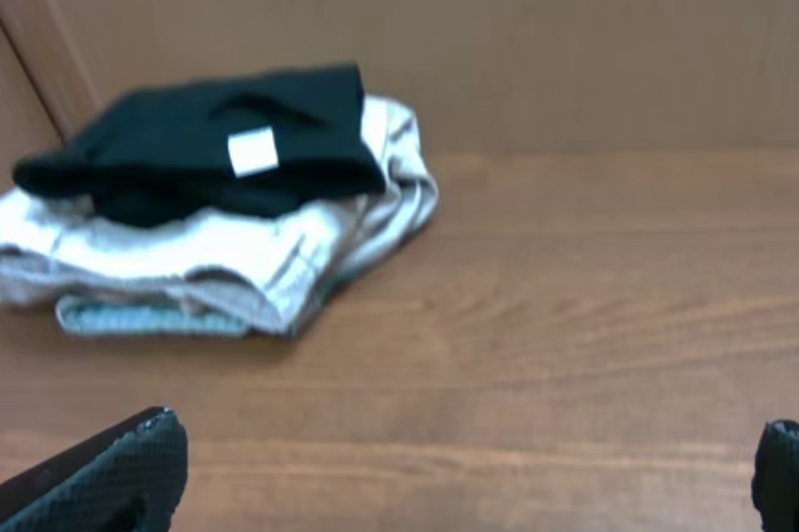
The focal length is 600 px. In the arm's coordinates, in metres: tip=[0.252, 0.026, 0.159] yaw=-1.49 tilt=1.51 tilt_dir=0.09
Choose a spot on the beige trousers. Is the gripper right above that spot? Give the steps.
Beige trousers: pixel (199, 249)
Where the gripper would land: below the image
Error right in the image ≈ -0.162 m
Error up in the image ≈ 0.223 m
Image right, in the arm's axes = (cos(yaw), sin(yaw)) = (cos(-1.49), sin(-1.49)) = (0.081, -0.997)
Image up, in the arm's axes = (-sin(yaw), cos(yaw)) = (0.997, 0.081)
Move = error right × image right + error up × image up = -0.162 × (0.081, -0.997) + 0.223 × (0.997, 0.081) = (0.209, 0.180) m
Goal = tip + move = (0.252, 0.026) + (0.209, 0.180) = (0.461, 0.206) m
Length of the move = √(0.209² + 0.180²) = 0.276 m
Lined up (within 0.02 m)? 0.276 ≥ 0.02, so no
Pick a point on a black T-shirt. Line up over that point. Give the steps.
Black T-shirt: pixel (216, 131)
Where the gripper would land: below the image
Error right in the image ≈ -0.165 m
Error up in the image ≈ 0.287 m
Image right, in the arm's axes = (cos(yaw), sin(yaw)) = (cos(-1.49), sin(-1.49)) = (0.081, -0.997)
Image up, in the arm's axes = (-sin(yaw), cos(yaw)) = (0.997, 0.081)
Move = error right × image right + error up × image up = -0.165 × (0.081, -0.997) + 0.287 × (0.997, 0.081) = (0.273, 0.188) m
Goal = tip + move = (0.252, 0.026) + (0.273, 0.188) = (0.525, 0.214) m
Length of the move = √(0.273² + 0.188²) = 0.331 m
Lined up before moving (within 0.02 m)? 0.331 ≥ 0.02, so no
